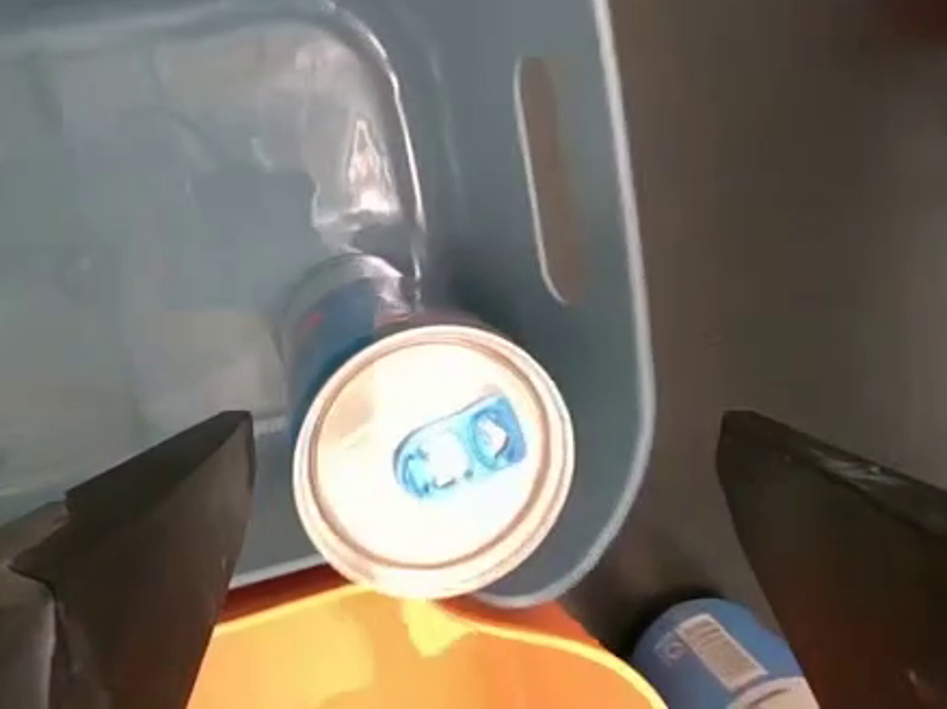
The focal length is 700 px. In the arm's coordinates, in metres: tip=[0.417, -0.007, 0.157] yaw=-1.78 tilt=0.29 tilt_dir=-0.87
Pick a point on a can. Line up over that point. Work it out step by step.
Can: pixel (431, 420)
Spot straight below the gripper: (452, 410)
Gap right in the picture ≈ -0.005 m
Gap up in the picture ≈ -0.002 m
Picture right, in the arm's axes = (cos(yaw), sin(yaw)) = (cos(-1.78), sin(-1.78)) = (-0.208, -0.978)
Picture up, in the arm's axes = (-sin(yaw), cos(yaw)) = (0.978, -0.208)
Move = gap right × picture right + gap up × picture up = -0.005 × (-0.208, -0.978) + (-0.002) × (0.978, -0.208) = (-0.001, 0.005) m
Target = tip + move = (0.417, -0.007) + (-0.001, 0.005) = (0.416, -0.002) m
Length of the move = √((-0.001)² + 0.005²) = 0.005 m
Already lined up (within 0.02 m)? 0.005 < 0.02, so yes
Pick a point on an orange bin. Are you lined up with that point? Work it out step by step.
Orange bin: pixel (325, 645)
Spot straight below the gripper: (452, 410)
Gap right in the picture ≈ -0.018 m
Gap up in the picture ≈ -0.127 m
Picture right, in the arm's axes = (cos(yaw), sin(yaw)) = (cos(-1.78), sin(-1.78)) = (-0.208, -0.978)
Picture up, in the arm's axes = (-sin(yaw), cos(yaw)) = (0.978, -0.208)
Move = gap right × picture right + gap up × picture up = -0.018 × (-0.208, -0.978) + (-0.127) × (0.978, -0.208) = (-0.120, 0.044) m
Target = tip + move = (0.417, -0.007) + (-0.120, 0.044) = (0.297, 0.037) m
Length of the move = √((-0.120)² + 0.044²) = 0.128 m
Lined up (within 0.02 m)? 0.128 ≥ 0.02, so no
